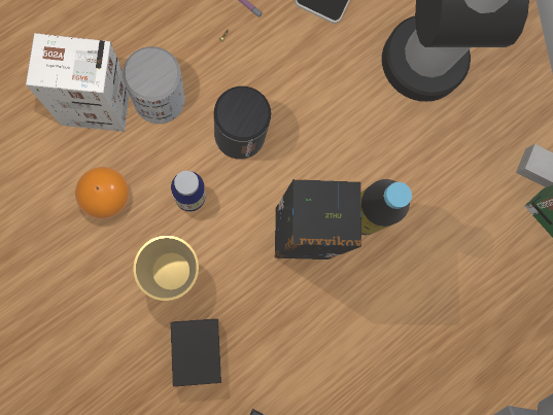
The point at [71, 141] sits 34 in from the camera.
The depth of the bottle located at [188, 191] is 30 in.
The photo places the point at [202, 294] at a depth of 34 in.
